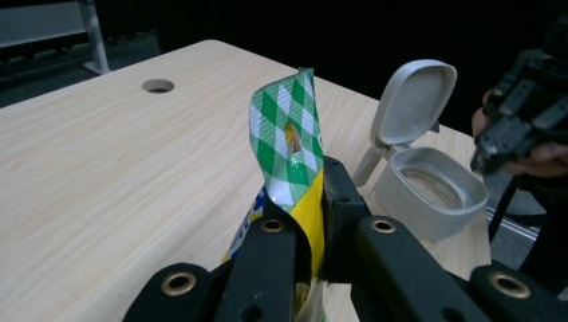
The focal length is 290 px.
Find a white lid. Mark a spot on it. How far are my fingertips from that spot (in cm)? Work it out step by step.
Where the fingertips would meet: at (308, 180), depth: about 11.4 cm
White lid: at (418, 89), depth: about 24.6 cm
Ahead = object depth - fingertip depth = 24.6 - 11.4 = 13.2 cm
Right of the fingertips: about 10.5 cm
Down from the fingertips: about -6.9 cm
Straight-line distance = sqrt(ahead^2 + right^2 + down^2) = sqrt(13.2^2 + 10.5^2 + (-6.9)^2) = 18.2 cm
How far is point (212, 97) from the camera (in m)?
0.481
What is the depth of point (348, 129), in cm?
48.1
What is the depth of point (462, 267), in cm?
30.8
